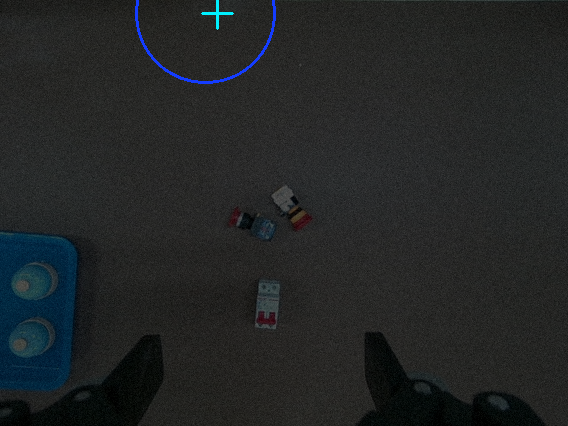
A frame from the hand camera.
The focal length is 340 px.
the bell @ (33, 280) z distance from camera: 22.2in
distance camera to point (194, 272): 23.9in
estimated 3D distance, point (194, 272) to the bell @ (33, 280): 10.3in
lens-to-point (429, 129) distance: 24.2in
